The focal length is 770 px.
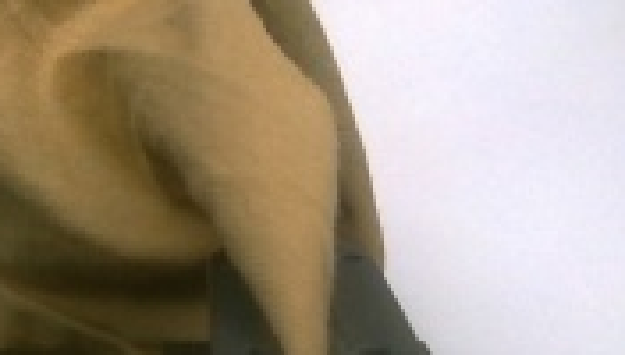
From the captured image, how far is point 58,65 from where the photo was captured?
0.138 metres

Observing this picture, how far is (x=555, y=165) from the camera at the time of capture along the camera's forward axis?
47.2cm

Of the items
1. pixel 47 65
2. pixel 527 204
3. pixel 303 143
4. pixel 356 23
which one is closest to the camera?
pixel 303 143

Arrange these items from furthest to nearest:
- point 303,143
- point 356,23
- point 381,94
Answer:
point 356,23
point 381,94
point 303,143

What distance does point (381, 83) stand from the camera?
50.3cm

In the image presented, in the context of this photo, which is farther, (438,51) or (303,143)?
(438,51)

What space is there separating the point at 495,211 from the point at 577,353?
3.56 inches

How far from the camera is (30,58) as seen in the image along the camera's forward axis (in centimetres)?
13.8

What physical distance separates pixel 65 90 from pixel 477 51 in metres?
0.425

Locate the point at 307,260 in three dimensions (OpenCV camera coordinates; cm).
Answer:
(-0.1, 1.0, 9.4)

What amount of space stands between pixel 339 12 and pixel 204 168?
1.486 feet

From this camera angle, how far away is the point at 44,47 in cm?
14.1

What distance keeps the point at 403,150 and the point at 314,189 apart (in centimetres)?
37.0

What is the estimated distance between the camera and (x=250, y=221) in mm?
96

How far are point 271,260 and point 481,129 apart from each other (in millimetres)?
407

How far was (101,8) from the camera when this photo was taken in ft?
0.470

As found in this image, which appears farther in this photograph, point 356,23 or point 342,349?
point 356,23

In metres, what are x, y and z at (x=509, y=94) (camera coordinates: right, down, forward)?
(0.119, -0.050, 0.506)

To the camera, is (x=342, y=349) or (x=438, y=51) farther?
(x=438, y=51)

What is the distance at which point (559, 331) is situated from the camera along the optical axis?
40.2 centimetres

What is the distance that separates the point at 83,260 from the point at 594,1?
515mm

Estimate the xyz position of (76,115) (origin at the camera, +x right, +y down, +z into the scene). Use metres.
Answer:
(-0.041, -0.011, 0.130)

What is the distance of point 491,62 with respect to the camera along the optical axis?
20.53 inches
